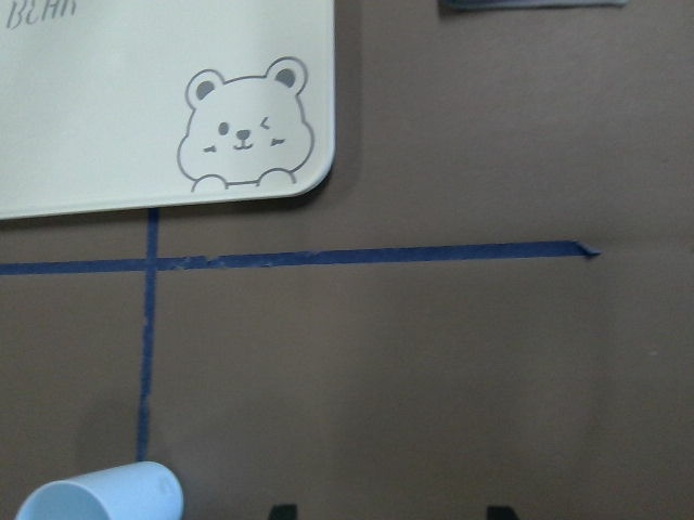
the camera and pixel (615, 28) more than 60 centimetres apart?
nope
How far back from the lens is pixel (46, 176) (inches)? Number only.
17
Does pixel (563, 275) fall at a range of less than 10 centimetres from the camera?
nope
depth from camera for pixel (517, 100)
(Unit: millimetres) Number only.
336
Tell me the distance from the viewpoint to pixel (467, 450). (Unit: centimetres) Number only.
32
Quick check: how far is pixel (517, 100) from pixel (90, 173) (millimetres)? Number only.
338
